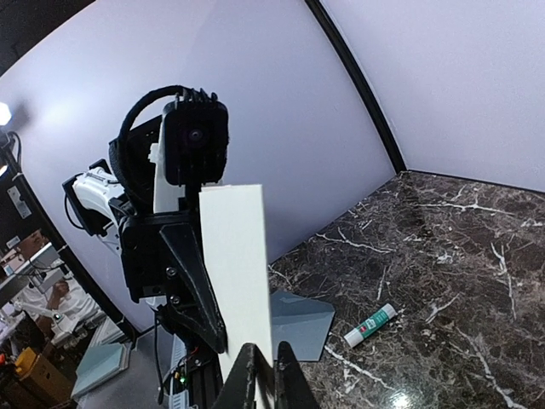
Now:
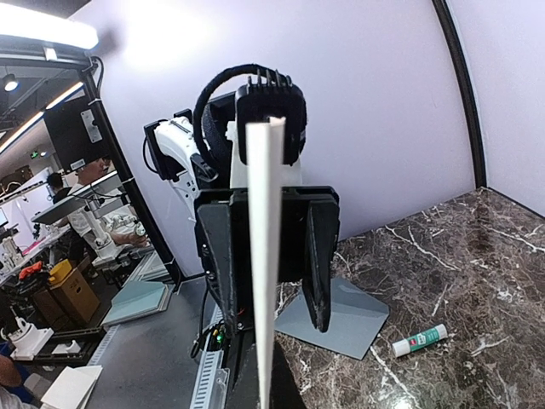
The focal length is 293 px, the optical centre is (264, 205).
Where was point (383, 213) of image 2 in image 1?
[311, 222]
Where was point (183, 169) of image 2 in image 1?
[108, 220]
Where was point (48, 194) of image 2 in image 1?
out of view
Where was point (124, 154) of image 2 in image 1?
[54, 223]
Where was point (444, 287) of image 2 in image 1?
[383, 270]
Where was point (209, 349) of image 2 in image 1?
[174, 393]
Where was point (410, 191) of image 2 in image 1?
[332, 195]
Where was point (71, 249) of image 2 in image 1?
[31, 336]
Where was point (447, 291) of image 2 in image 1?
[387, 273]
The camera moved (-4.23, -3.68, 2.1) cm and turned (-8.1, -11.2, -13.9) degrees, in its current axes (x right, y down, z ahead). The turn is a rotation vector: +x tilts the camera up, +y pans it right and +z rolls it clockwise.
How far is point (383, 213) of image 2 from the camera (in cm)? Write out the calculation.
Same point in image 1: (311, 222)
Lens distortion: too large to triangulate
Depth ≈ 80.3 cm
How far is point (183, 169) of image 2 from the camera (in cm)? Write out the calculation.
Same point in image 1: (108, 220)
Lens distortion: too large to triangulate
Depth ≈ 53.1 cm
